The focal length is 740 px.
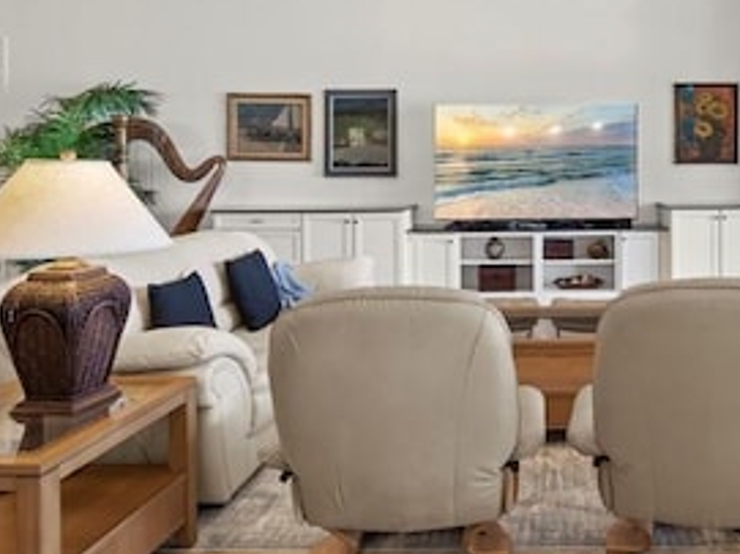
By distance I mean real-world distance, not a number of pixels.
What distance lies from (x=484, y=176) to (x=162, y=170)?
110 inches

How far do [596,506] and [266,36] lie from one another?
5141 mm

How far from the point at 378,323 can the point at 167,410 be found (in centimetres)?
97

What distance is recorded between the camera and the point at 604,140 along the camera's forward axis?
5.70 meters

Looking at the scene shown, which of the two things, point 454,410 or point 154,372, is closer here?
point 454,410

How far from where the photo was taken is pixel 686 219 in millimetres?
5443

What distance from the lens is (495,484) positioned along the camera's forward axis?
7.04 ft

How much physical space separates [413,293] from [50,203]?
1125 millimetres

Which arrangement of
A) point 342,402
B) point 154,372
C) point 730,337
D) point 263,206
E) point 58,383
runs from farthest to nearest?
point 263,206 → point 154,372 → point 58,383 → point 342,402 → point 730,337

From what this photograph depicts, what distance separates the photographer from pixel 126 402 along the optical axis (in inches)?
100.0

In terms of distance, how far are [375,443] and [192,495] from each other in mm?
972

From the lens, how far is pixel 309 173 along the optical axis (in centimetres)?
674

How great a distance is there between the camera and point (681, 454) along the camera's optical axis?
192 cm

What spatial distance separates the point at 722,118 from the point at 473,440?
4.93 m

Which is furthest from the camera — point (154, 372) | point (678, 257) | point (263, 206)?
point (263, 206)

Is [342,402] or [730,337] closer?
[730,337]

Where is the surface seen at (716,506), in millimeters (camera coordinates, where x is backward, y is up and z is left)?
(-1947, -625, -936)

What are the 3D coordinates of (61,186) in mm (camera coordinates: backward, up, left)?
(-2445, 282, 852)

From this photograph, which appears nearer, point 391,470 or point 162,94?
point 391,470

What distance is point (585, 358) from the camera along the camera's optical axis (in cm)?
331

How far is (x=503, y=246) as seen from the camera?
20.0 feet

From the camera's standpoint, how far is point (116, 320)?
2.54 m

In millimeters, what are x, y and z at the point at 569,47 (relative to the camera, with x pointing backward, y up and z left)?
(-6026, 1965, -1692)
